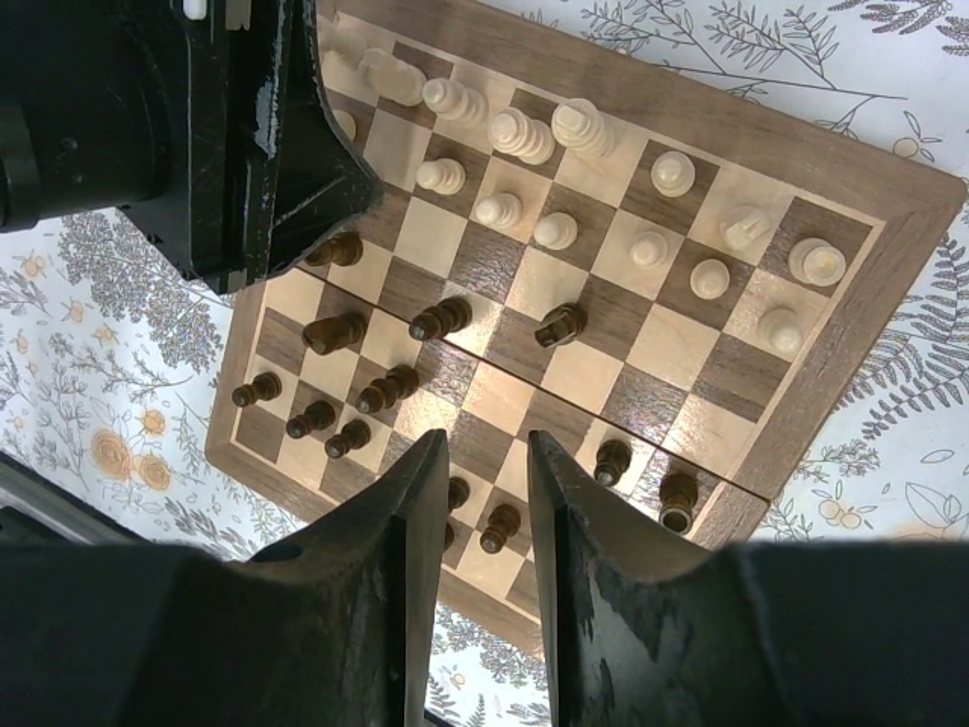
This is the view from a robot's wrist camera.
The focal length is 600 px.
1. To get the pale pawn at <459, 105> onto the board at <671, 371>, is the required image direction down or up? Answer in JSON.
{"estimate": "down"}
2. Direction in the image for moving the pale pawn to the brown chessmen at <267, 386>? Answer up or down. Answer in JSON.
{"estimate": "down"}
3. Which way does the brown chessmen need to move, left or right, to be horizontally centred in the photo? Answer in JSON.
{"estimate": "right"}
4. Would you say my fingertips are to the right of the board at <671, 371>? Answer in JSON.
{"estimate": false}
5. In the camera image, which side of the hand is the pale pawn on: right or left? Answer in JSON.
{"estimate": "left"}
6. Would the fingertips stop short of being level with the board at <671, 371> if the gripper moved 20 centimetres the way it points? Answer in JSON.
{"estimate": false}
